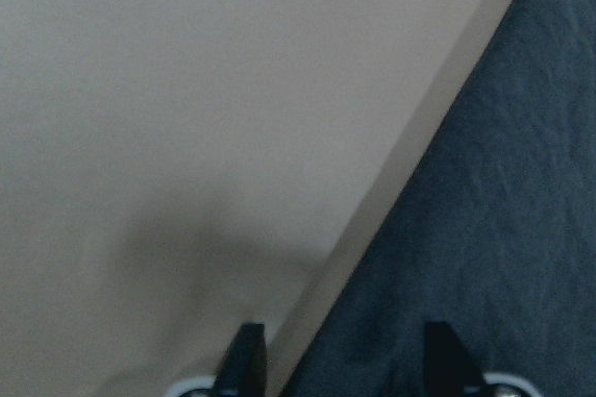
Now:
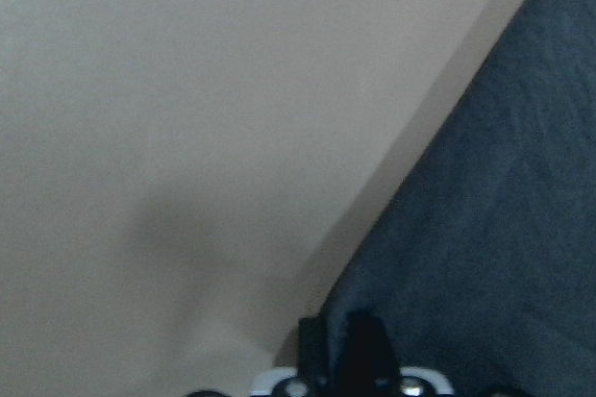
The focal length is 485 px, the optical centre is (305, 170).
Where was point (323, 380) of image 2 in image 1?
on the gripper
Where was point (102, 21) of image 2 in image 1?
out of view
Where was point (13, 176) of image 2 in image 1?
out of view
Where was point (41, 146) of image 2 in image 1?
out of view
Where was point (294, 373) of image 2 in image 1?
on the gripper
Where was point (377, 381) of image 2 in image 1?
on the gripper
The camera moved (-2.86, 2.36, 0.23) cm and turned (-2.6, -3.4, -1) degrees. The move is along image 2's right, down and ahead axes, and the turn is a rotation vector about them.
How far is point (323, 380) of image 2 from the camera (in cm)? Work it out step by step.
In image 1: it moves with the camera, so can't triangulate
Depth ~ 11.7 cm
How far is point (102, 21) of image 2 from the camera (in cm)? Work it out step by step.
In image 1: out of view, so can't triangulate
Depth ~ 14.2 cm
